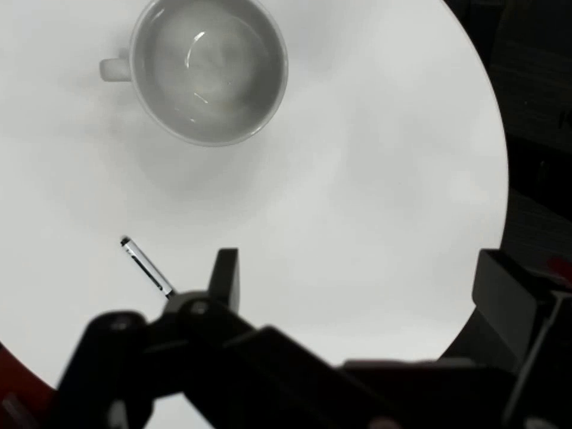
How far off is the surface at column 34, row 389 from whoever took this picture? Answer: Approximately 54.2 inches
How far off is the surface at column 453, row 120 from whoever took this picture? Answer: Approximately 16.8 inches
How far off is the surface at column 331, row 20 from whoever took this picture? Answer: Approximately 15.5 inches
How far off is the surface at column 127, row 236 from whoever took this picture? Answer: Approximately 18.3 inches
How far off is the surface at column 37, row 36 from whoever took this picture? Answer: Approximately 15.7 inches
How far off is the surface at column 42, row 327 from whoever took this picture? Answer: Approximately 19.7 inches
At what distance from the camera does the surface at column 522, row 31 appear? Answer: Approximately 40.5 inches
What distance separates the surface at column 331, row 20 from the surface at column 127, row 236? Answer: Approximately 11.7 inches
